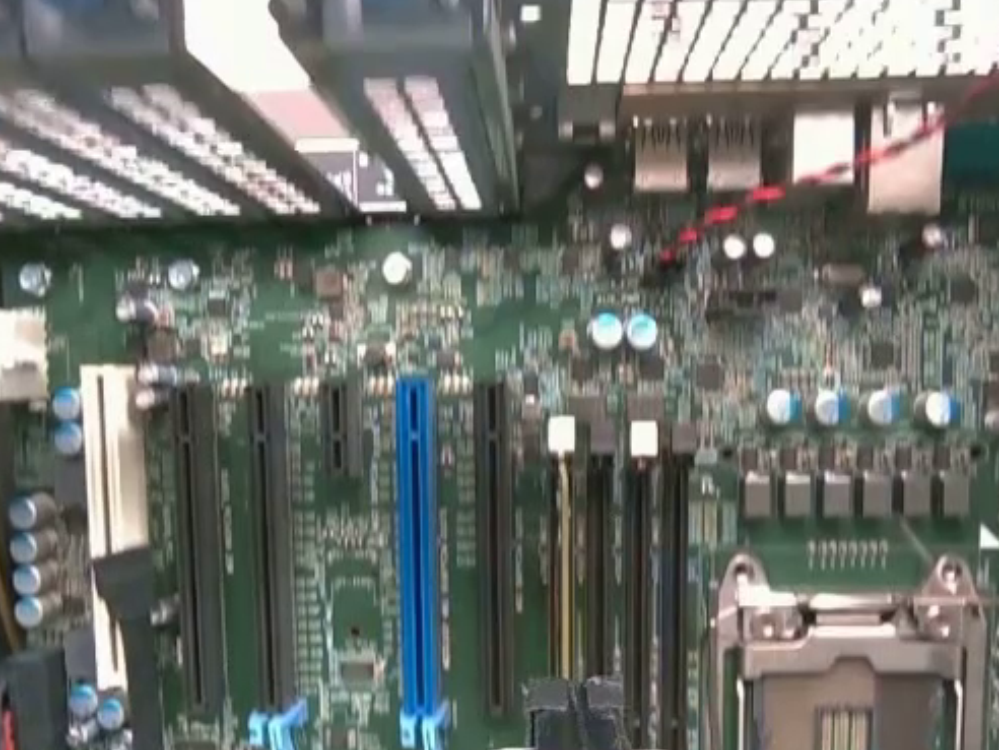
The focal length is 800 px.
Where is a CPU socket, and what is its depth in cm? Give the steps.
Pixel: (849, 714)
Opposite edges: (717, 690), (981, 693)
Span in pixels = √((981 - 717)² + (693 - 690)²) = 264 px
True span ≈ 7.3 cm
Depth = focal length × true span / span in pixels = 800 × 7.3 / 264 = 22.1 cm
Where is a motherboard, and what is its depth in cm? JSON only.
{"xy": [366, 629], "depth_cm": 22.5}
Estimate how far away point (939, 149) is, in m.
0.181
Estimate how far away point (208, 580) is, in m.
0.222
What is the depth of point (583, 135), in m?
0.189
